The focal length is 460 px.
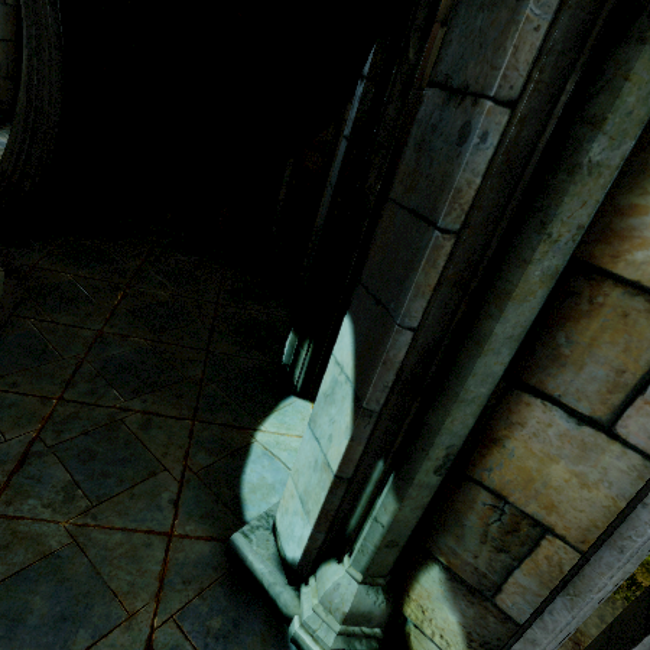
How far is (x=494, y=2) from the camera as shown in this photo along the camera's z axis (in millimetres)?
1312

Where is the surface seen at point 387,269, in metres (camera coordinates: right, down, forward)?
(0.22, -0.20, 1.70)

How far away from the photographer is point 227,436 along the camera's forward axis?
3292mm

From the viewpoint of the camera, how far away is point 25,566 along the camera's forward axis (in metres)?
2.15

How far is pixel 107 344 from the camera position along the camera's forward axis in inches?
149

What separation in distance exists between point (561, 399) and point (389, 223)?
0.83 metres

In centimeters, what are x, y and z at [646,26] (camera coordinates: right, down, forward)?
(75, -70, 114)

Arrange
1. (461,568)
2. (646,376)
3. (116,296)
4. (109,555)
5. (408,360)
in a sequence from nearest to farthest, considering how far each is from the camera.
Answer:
(646,376) → (408,360) → (461,568) → (109,555) → (116,296)

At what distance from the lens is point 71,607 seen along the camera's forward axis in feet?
6.78

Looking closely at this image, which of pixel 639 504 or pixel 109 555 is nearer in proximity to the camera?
pixel 639 504

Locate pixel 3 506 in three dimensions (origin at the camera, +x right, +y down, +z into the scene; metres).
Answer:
(-1.72, 0.97, 2.36)

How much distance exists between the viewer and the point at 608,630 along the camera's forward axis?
1.90 metres

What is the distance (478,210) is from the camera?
146 centimetres

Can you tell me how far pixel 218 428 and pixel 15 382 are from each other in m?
1.47

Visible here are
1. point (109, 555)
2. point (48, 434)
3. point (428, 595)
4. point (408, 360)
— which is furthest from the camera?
point (48, 434)

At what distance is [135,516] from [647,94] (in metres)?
2.84

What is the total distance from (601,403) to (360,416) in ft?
2.63

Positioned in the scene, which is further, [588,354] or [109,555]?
[109,555]

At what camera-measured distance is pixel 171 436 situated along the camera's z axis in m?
3.13

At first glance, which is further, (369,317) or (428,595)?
(428,595)

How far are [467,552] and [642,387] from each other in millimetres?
947

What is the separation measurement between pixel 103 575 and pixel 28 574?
0.34 meters

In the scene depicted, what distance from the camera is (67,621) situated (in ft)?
6.61
